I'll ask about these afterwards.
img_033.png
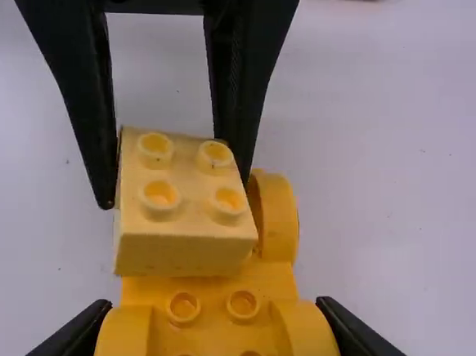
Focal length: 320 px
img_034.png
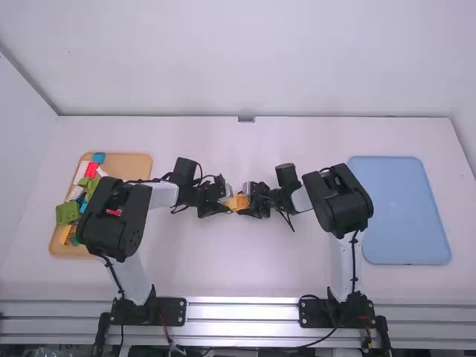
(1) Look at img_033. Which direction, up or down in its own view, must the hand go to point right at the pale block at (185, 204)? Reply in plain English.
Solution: It's up.
